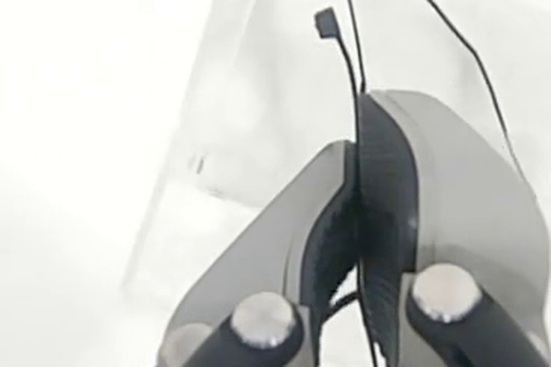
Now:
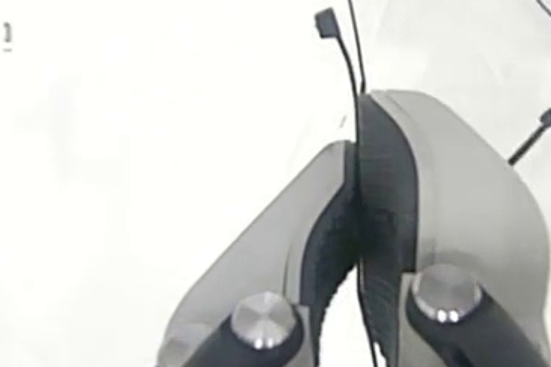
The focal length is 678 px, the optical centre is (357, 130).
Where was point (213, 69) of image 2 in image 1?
[19, 98]
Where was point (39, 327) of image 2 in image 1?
out of view
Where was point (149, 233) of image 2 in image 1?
out of view
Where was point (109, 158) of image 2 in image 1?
out of view
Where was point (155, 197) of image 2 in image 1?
out of view
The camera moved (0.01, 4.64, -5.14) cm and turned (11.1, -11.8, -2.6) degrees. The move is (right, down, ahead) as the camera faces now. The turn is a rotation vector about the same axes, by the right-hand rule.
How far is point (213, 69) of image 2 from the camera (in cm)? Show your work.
In image 1: (19, 98)
Lens distortion: small
With the camera's turn undone = (19, 98) rotated by (-11.1, 11.8, 2.6) degrees = (176, 217)
Parallax in y = 217 - 69 = 148 px
Pixels from centre = 217 - 130 = 87 px
Depth = (focal length * move down - pixels from centre * move ahead) / parallax = (678 * 4.64 - 87 * (-5.14)) / 148 = (3145.92 - (-447.18)) / 148 = 3593.1 / 148 = 24.3 cm
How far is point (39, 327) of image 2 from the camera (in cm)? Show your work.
In image 1: out of view, so can't triangulate
Estimated depth ~ 29.9 cm
